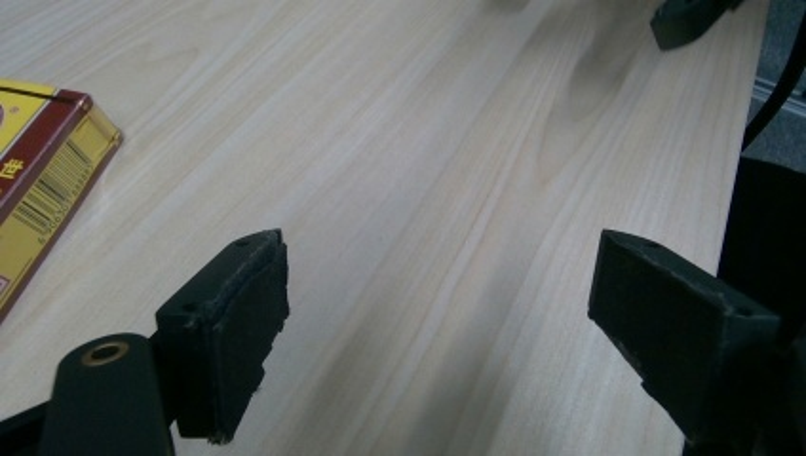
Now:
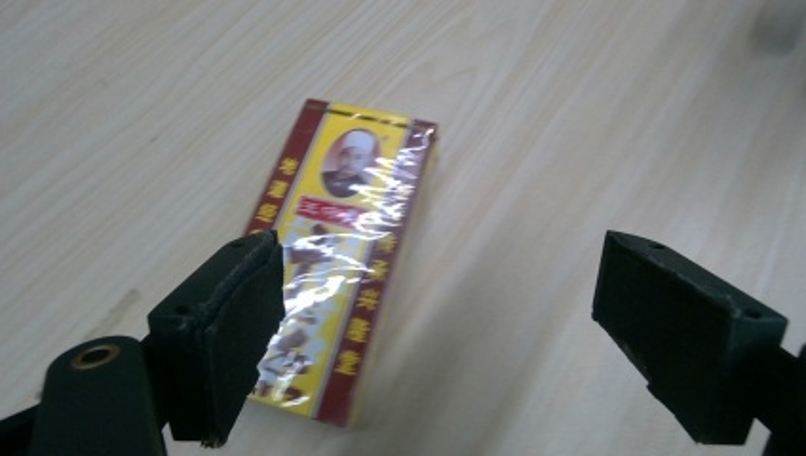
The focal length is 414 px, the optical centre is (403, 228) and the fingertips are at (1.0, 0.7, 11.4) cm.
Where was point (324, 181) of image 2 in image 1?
out of view
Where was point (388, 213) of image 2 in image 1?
out of view
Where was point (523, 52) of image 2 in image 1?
[257, 32]
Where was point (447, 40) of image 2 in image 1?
[176, 22]
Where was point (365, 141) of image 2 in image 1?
out of view
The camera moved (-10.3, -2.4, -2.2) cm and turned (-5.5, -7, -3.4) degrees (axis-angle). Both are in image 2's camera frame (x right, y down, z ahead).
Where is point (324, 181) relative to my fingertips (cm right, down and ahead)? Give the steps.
Match in image 1: out of view, so can't triangulate
Estimated depth ≈ 16.2 cm
Right of the camera = (x − centre x) × depth ÷ focal length = (324 − 403) × 16.2 ÷ 414 = -3.1 cm
Down from the camera = (y − centre y) × depth ÷ focal length = (181 − 228) × 16.2 ÷ 414 = -1.8 cm
Offset = (right, down, depth) − fingertips = (-3.1, -1.8, 16.2) − (1.0, 0.7, 11.4) = (-4.1, -2.5, 4.8) cm
Between the fingers? no
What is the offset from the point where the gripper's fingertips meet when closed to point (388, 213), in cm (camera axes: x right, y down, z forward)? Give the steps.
Match in image 1: out of view, so can't triangulate
Estimated depth ≈ 15.7 cm
Right of the camera = (x − centre x) × depth ÷ focal length = (388 − 403) × 15.7 ÷ 414 = -0.6 cm
Down from the camera = (y − centre y) × depth ÷ focal length = (213 − 228) × 15.7 ÷ 414 = -0.6 cm
Offset = (right, down, depth) − fingertips = (-0.6, -0.6, 15.7) − (1.0, 0.7, 11.4) = (-1.6, -1.3, 4.3) cm
Between the fingers? no
